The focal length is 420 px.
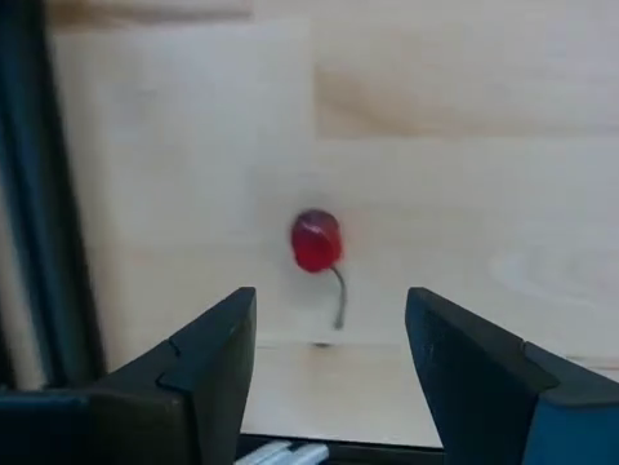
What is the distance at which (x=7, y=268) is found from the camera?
0.677 feet

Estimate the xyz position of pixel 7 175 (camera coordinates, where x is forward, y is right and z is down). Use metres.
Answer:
(0.178, -0.132, -0.025)

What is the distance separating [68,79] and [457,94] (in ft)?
0.546

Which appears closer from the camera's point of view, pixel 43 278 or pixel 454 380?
pixel 454 380

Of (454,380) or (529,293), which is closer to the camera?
(454,380)

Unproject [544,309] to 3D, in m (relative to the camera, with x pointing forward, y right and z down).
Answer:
(0.181, 0.102, 0.033)

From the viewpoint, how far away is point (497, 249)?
0.580 feet

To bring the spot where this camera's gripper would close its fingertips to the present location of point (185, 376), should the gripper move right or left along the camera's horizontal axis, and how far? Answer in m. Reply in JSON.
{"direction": "left", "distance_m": 0.026}

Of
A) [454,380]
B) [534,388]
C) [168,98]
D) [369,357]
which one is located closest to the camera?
[534,388]

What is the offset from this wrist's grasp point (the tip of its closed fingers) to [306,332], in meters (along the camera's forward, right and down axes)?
(0.093, -0.009, 0.028)

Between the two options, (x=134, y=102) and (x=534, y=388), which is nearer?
(x=534, y=388)

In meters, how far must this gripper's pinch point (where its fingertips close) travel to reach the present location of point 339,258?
0.065

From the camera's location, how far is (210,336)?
7.4 centimetres

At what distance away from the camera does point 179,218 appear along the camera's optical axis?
196mm

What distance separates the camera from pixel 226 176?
0.186m

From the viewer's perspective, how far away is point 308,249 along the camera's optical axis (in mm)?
172

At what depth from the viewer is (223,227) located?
194mm

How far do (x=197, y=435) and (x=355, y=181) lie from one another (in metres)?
0.133

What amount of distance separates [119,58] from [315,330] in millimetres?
150

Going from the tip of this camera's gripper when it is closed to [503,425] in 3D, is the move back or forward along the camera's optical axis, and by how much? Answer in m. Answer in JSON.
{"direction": "back", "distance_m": 0.043}

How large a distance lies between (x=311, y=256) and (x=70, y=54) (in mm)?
138

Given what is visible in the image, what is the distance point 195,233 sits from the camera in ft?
0.645

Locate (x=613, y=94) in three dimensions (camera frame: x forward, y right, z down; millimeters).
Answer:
(154, 111, -50)

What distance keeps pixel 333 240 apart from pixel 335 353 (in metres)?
0.065

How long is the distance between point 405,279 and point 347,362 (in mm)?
52

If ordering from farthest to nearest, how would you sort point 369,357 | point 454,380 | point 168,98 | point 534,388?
point 369,357 > point 168,98 > point 454,380 > point 534,388

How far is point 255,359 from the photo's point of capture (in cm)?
21.1
